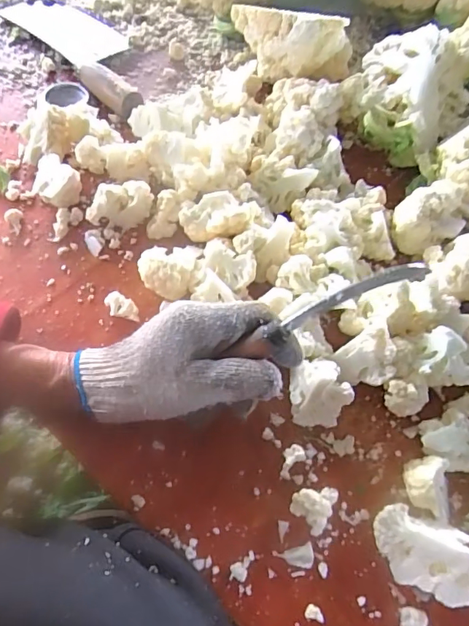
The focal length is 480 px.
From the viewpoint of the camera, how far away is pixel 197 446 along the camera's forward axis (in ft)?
1.122

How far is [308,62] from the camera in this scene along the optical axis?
1.646 ft

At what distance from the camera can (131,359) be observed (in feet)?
0.970

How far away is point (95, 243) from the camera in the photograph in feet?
1.360

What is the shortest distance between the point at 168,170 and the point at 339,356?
0.234 meters

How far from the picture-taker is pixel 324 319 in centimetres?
41.2

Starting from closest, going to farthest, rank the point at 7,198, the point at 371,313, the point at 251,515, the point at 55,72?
the point at 251,515, the point at 371,313, the point at 7,198, the point at 55,72

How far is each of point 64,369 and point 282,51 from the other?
399 millimetres

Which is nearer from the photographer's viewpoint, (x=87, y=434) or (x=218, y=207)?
(x=87, y=434)

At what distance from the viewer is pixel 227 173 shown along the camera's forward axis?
1.442ft

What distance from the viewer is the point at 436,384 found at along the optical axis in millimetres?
379

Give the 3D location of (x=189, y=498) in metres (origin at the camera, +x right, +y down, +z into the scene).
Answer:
(-0.032, 0.130, 0.323)

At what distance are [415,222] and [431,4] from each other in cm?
34.1

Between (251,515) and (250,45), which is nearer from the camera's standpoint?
(251,515)

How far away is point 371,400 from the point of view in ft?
1.254

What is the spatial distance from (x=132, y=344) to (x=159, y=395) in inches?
1.53

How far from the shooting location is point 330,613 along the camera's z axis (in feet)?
0.998

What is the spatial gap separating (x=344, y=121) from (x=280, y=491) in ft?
1.253

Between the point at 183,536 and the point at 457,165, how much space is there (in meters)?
0.377

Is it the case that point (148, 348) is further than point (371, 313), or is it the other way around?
point (371, 313)

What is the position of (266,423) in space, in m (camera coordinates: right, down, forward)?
(0.022, 0.084, 0.357)

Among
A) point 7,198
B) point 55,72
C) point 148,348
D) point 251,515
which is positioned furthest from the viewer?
point 55,72

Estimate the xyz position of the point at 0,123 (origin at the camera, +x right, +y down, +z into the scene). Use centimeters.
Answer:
(-24.5, -19.5, 48.1)
